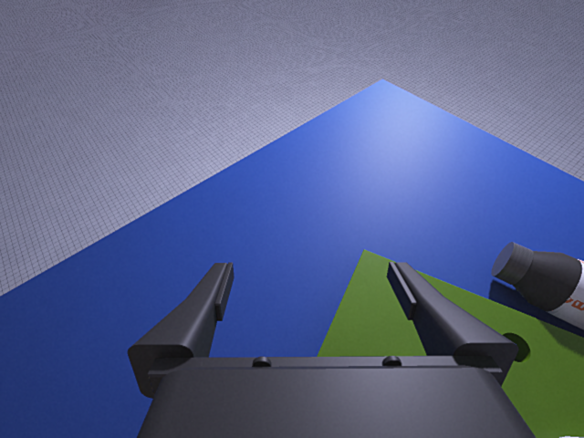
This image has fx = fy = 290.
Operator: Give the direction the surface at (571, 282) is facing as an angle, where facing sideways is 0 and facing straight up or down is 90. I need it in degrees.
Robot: 64
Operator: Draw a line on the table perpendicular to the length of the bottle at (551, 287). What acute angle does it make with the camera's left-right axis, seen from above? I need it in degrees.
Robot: 51
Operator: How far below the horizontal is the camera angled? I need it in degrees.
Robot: 55
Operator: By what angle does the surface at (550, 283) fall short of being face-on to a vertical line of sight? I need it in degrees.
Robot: 49
